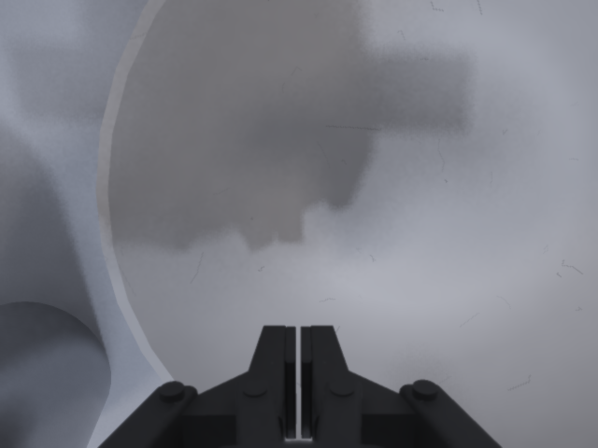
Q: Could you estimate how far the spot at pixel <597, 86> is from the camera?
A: In this image, the depth of the spot at pixel <597, 86> is roughly 14.9 cm.
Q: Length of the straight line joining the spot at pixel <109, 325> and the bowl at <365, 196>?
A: The spot at pixel <109, 325> and the bowl at <365, 196> are 9.9 cm apart.
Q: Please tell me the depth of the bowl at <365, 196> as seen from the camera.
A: The depth of the bowl at <365, 196> is 16.4 cm.
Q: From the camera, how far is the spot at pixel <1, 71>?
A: From where the picture was taken, the spot at pixel <1, 71> is about 15.9 cm away.
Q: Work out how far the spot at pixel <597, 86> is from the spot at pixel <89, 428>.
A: The vector from the spot at pixel <597, 86> to the spot at pixel <89, 428> has a length of 18.2 cm.
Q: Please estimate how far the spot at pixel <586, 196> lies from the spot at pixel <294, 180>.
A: The real-world distance between the spot at pixel <586, 196> and the spot at pixel <294, 180> is approximately 9.0 cm.
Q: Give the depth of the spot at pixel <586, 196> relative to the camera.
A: In camera coordinates, the spot at pixel <586, 196> has a depth of 16.1 cm.
